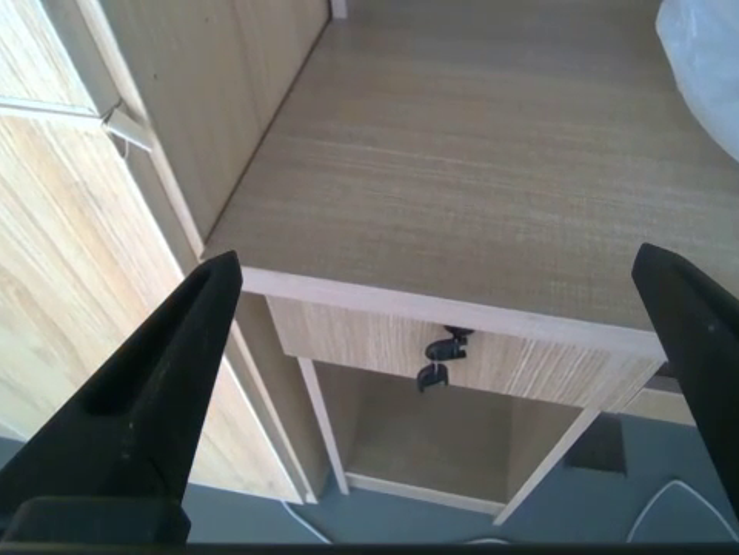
- the counter at pixel (511, 141) camera range: 15.3 inches
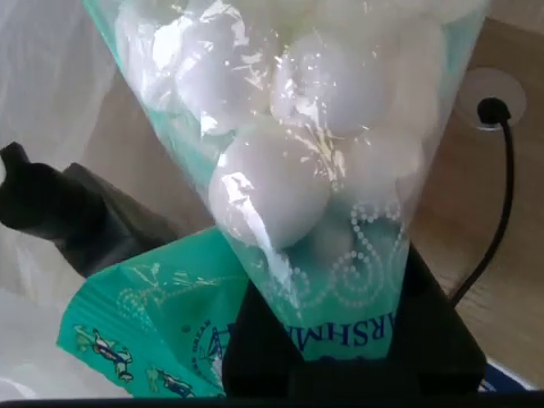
- the dark pump bottle at pixel (68, 209) camera range: 7.4 inches
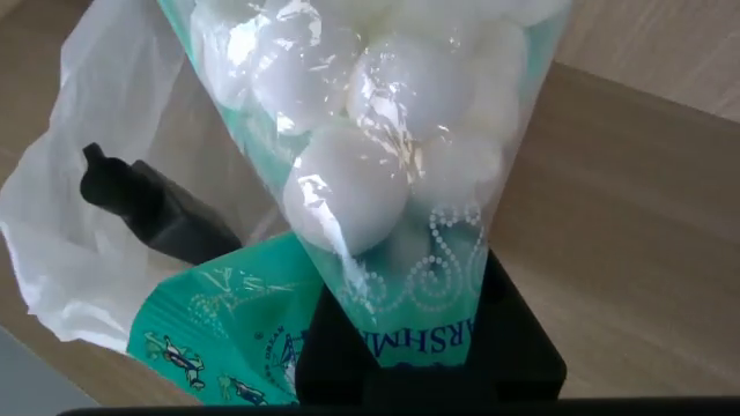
- the dark pump bottle at pixel (156, 208) camera range: 10.0 inches
